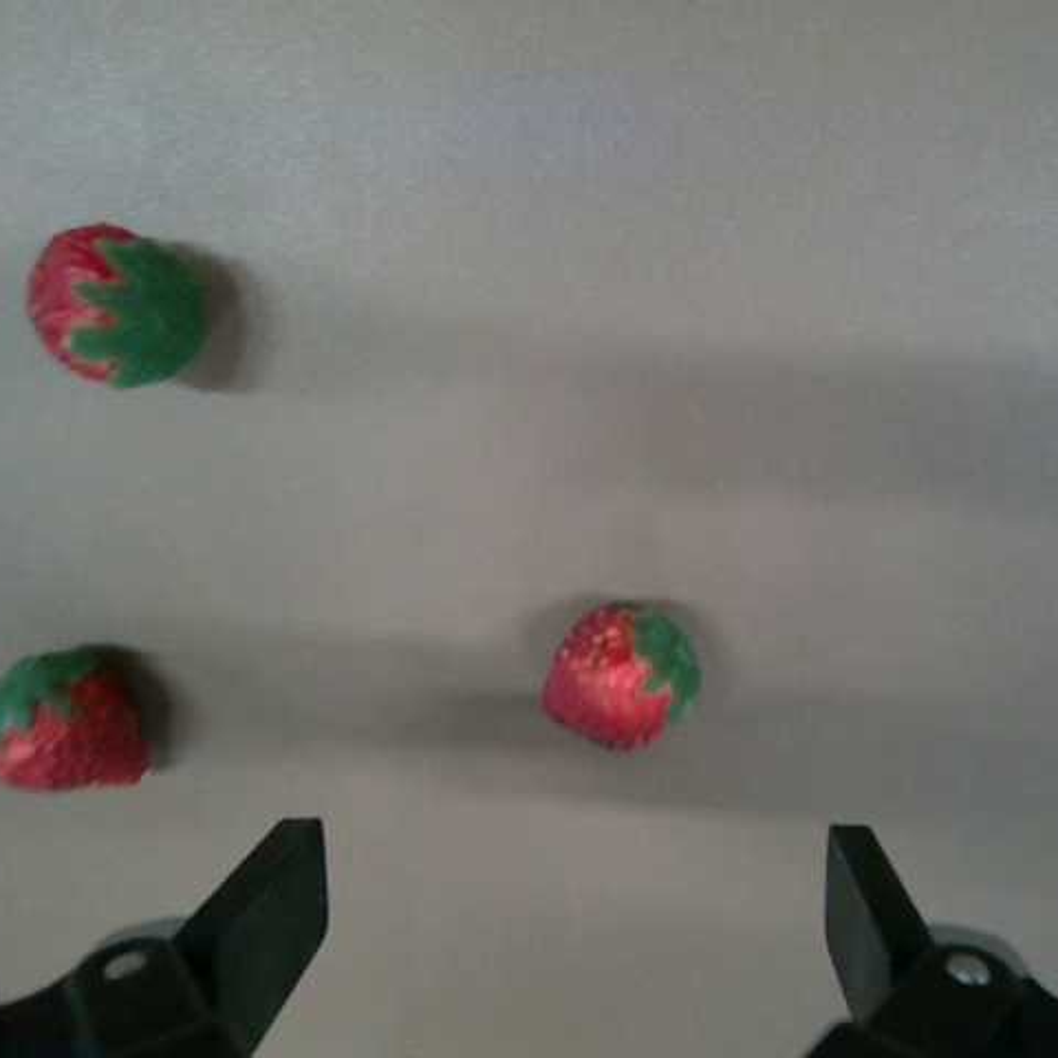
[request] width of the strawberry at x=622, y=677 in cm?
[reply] 3.2
